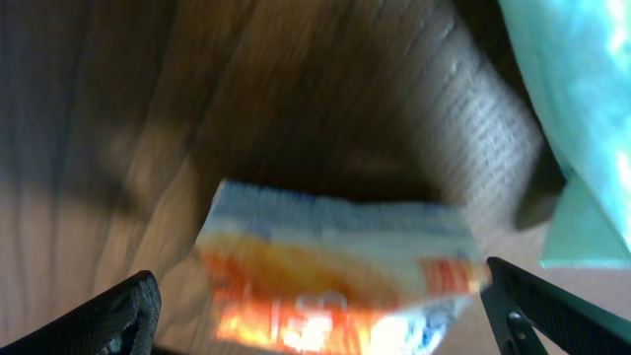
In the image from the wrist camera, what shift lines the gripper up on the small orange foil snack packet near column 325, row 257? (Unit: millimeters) right by 4 and up by 17
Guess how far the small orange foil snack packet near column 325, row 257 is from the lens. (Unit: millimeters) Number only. 83
